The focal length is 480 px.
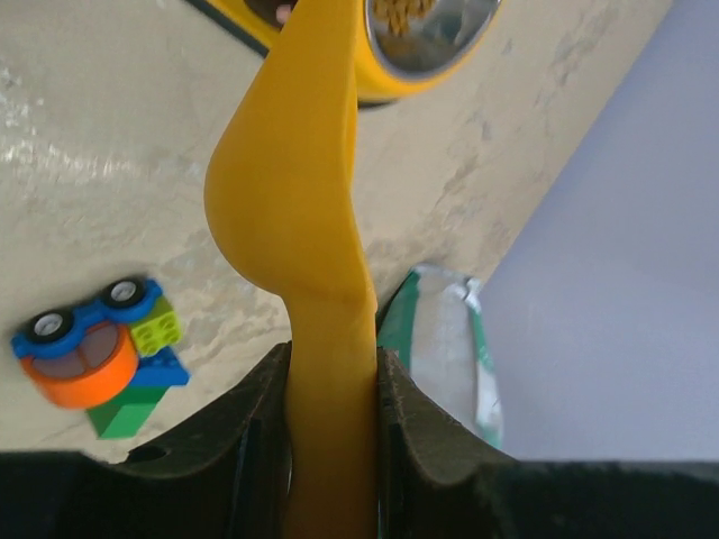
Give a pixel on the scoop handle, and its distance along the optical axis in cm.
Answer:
[333, 404], 11.3 cm

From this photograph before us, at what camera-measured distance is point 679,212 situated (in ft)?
2.26

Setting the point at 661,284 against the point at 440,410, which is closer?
the point at 440,410

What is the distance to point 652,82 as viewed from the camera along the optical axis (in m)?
0.70

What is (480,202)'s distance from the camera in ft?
2.12

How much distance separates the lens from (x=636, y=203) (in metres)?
0.72

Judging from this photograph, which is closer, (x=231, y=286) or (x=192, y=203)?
(x=192, y=203)

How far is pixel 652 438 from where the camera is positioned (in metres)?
0.72

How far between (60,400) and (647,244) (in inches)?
29.67

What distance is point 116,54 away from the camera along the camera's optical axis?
0.25 m

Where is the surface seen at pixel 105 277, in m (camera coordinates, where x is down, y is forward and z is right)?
(0.006, 0.329, -0.174)

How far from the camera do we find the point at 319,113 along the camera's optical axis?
0.12m

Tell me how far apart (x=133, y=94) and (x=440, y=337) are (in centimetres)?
40.4

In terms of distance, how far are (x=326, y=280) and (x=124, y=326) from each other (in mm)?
258

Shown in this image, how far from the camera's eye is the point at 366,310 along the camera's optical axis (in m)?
0.12

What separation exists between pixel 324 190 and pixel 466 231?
580mm

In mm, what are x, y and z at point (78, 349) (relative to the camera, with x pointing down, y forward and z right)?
(51, 307, -181)

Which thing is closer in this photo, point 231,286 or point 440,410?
point 440,410
